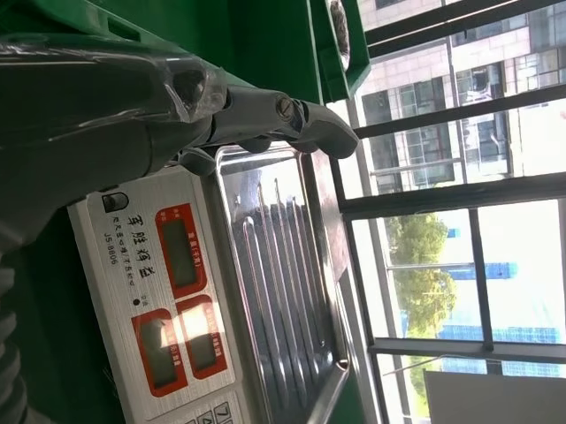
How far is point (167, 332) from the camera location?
0.275m

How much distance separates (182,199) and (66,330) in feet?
0.408

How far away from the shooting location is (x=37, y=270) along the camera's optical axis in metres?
0.247

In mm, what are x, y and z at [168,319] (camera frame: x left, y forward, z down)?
(85, 276, 79)

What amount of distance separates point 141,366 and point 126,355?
14mm

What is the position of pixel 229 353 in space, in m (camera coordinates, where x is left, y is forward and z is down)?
(0.043, 0.303, 0.114)

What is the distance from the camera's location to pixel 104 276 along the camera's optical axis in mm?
253

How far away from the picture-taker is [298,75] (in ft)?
1.669

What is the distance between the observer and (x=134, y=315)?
0.862ft

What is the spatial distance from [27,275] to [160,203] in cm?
10.0

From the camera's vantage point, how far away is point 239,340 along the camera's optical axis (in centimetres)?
30.9

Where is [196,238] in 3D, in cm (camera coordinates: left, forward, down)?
(6.6, 29.0, 2.1)

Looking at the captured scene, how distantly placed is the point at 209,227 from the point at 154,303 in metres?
0.069

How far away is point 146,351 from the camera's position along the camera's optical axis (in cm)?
26.6

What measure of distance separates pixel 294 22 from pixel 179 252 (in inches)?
14.37

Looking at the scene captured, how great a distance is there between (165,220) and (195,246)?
0.031 m

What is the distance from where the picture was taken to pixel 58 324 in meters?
0.255

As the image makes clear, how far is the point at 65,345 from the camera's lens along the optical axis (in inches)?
10.11
